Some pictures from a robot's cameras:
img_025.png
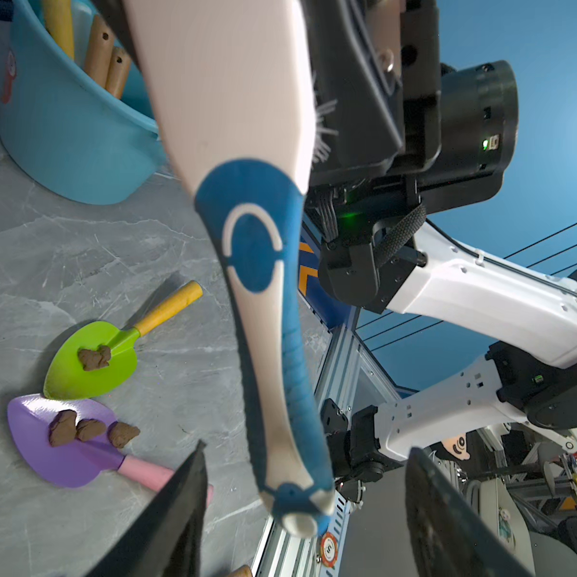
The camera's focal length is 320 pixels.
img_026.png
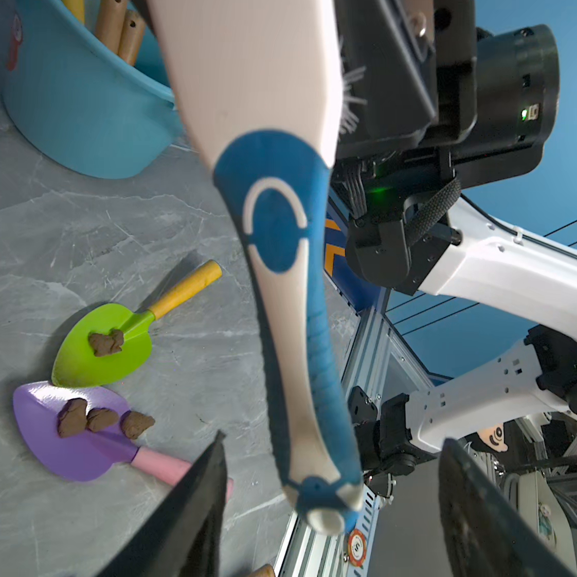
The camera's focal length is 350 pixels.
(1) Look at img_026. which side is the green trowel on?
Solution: left
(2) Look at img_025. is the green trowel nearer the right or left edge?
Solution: left
